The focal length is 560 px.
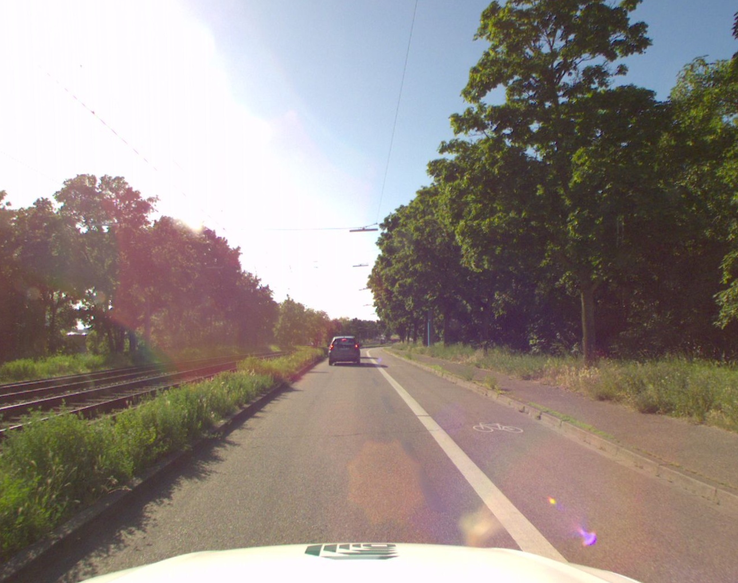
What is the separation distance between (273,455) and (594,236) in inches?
405

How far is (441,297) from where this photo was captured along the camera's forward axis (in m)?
34.6

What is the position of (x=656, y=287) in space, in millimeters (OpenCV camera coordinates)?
(12333, -117, 24664)

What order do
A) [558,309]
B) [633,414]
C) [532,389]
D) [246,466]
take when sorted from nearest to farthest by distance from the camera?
1. [246,466]
2. [633,414]
3. [532,389]
4. [558,309]

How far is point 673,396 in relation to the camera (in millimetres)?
9536

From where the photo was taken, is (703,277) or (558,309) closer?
(703,277)

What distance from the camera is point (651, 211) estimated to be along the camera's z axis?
11.9m

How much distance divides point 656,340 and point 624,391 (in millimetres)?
13239

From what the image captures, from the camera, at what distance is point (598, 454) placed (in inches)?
288

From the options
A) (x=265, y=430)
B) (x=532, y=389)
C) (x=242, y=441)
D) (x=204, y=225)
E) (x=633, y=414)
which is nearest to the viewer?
(x=242, y=441)

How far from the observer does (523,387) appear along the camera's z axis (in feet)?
46.7

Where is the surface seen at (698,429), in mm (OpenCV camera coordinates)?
(4788, 2016, 8220)

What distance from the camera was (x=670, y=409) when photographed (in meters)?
9.97

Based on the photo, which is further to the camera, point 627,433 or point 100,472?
point 627,433

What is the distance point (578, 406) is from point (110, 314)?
37.4 metres

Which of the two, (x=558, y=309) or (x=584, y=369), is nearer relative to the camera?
(x=584, y=369)

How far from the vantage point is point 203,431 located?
781cm

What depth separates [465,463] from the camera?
6602 millimetres

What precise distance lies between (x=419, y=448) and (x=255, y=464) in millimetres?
2234

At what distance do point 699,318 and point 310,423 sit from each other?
18242mm

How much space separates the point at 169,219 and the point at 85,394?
32.7 metres

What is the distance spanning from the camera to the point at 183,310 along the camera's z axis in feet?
229

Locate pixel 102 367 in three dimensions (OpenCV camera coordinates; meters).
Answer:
(-10.89, 3.08, 21.97)
